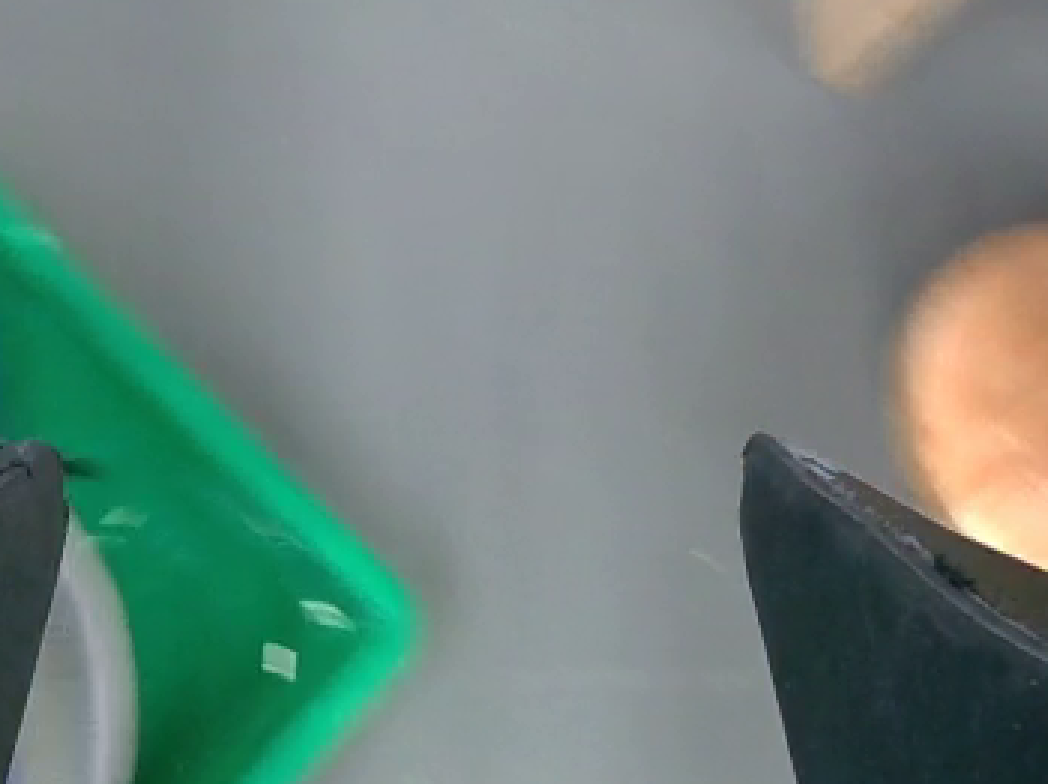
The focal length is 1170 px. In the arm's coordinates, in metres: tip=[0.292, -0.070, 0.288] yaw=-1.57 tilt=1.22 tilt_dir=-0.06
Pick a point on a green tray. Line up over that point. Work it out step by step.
Green tray: pixel (270, 626)
Spot straight below the gripper: (296, 630)
Gap right in the image ≈ -0.008 m
Gap up in the image ≈ 0.002 m
Image right, in the arm's axes = (cos(yaw), sin(yaw)) = (cos(-1.57), sin(-1.57)) = (0.001, -1.000)
Image up, in the arm's axes = (-sin(yaw), cos(yaw)) = (1.000, 0.001)
Move = gap right × image right + gap up × image up = -0.008 × (0.001, -1.000) + 0.002 × (1.000, 0.001) = (0.002, 0.008) m
Target = tip + move = (0.292, -0.070) + (0.002, 0.008) = (0.294, -0.062) m
Distance to move = √(0.002² + 0.008²) = 0.008 m
Already lined up (within 0.02 m)? 0.008 < 0.02, so yes
